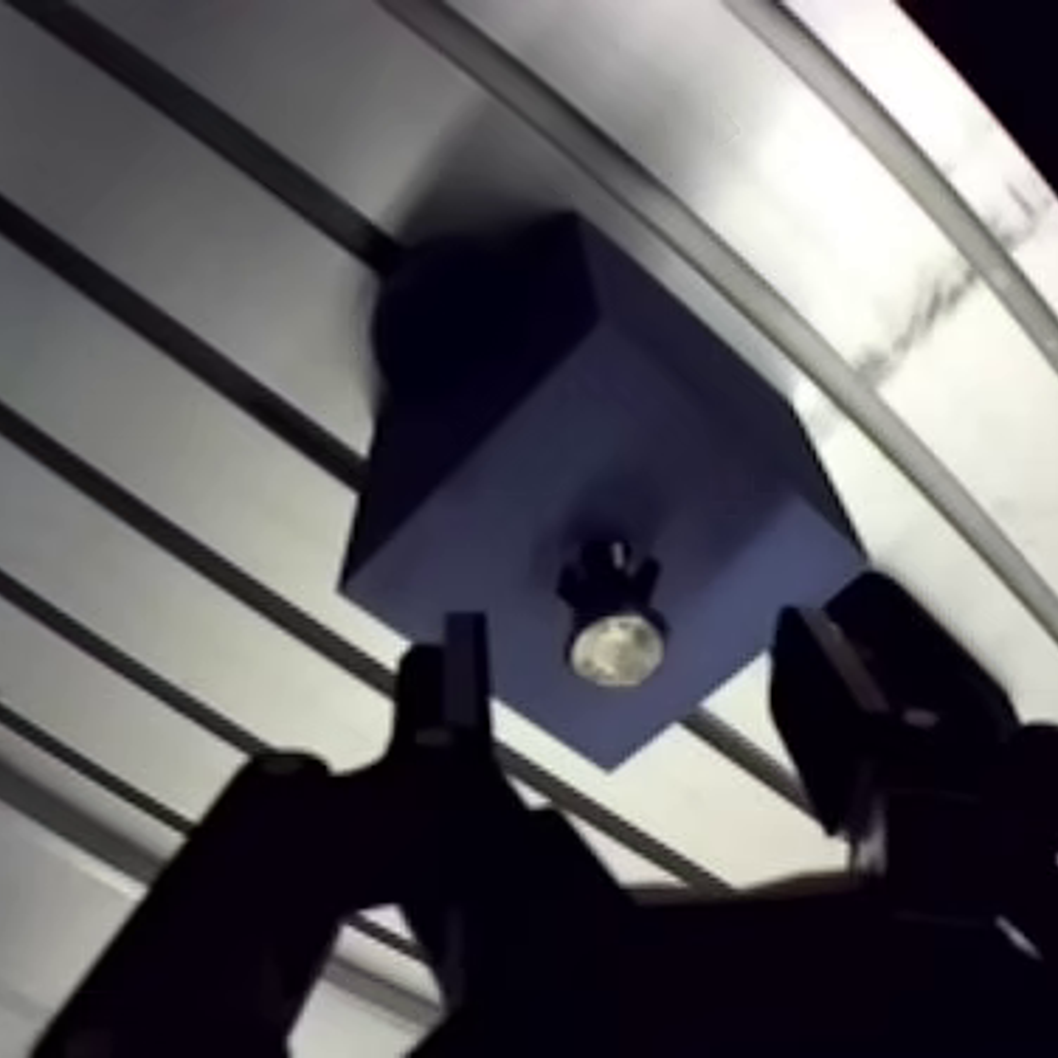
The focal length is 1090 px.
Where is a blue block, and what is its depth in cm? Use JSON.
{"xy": [586, 423], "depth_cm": 18.7}
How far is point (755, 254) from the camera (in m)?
0.237
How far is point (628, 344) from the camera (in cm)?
18.0
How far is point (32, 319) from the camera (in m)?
0.255
